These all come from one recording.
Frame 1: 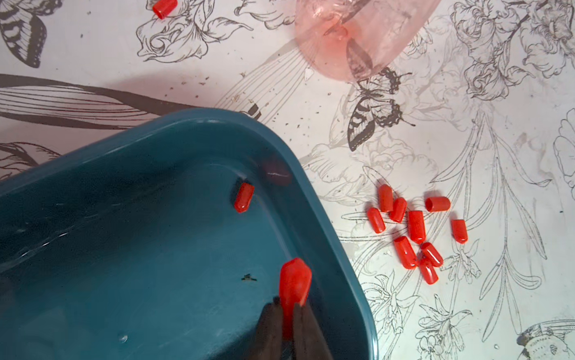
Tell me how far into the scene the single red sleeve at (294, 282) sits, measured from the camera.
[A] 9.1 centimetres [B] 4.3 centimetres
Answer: [A]
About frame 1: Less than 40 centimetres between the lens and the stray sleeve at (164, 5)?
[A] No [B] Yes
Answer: [B]
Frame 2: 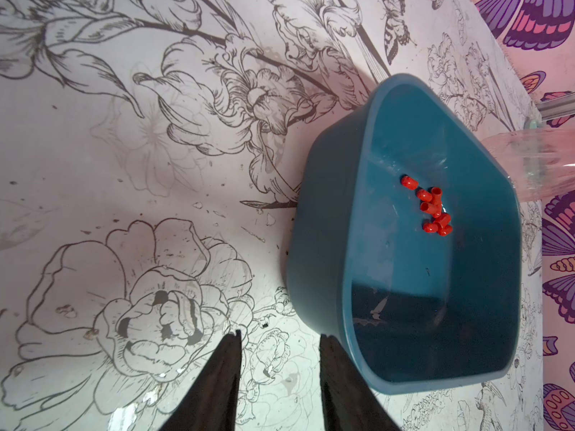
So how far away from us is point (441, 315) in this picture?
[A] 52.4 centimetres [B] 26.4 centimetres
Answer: [B]
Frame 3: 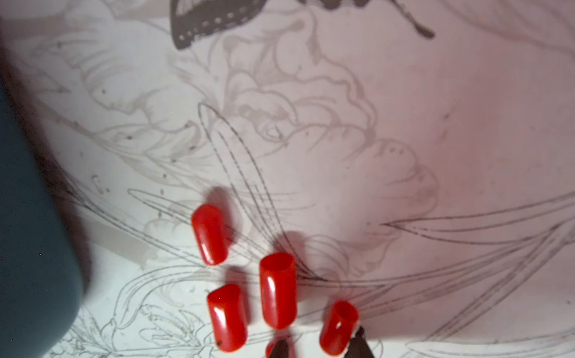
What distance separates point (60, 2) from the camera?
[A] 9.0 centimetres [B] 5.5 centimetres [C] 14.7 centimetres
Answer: [A]
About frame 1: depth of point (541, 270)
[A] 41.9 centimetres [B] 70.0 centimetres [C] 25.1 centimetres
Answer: [C]
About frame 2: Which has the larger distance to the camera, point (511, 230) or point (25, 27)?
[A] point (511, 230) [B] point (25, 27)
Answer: [A]
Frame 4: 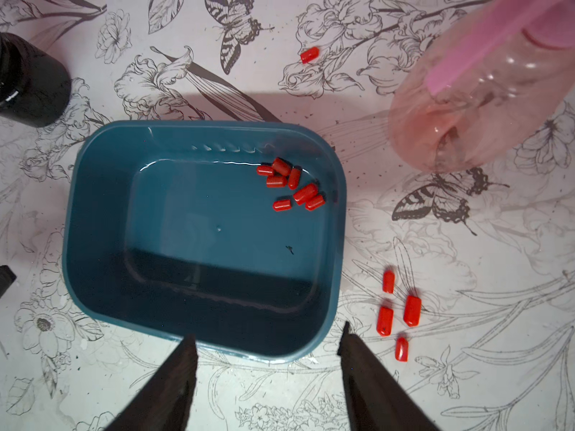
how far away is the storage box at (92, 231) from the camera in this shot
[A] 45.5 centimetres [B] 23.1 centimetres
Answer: [B]
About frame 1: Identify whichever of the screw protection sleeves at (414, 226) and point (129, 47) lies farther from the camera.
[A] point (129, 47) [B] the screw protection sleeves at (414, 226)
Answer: [B]
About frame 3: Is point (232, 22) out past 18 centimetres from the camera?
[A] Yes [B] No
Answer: [B]
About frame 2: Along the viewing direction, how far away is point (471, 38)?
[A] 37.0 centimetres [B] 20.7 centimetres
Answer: [A]
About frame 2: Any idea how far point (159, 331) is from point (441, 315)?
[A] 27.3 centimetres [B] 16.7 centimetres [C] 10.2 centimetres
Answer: [A]
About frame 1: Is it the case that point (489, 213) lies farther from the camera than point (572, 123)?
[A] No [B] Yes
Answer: [A]
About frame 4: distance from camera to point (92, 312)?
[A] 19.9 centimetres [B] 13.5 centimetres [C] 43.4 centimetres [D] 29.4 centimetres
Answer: [A]
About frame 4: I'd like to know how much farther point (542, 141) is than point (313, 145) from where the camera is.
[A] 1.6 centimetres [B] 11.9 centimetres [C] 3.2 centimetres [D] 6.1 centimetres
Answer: [C]
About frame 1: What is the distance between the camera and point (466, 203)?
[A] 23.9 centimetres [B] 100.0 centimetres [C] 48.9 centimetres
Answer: [A]
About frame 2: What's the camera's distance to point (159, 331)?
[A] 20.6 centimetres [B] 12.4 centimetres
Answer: [B]
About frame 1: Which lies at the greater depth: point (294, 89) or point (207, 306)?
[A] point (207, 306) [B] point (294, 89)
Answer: [B]
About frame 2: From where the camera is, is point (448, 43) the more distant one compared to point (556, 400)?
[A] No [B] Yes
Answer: [A]
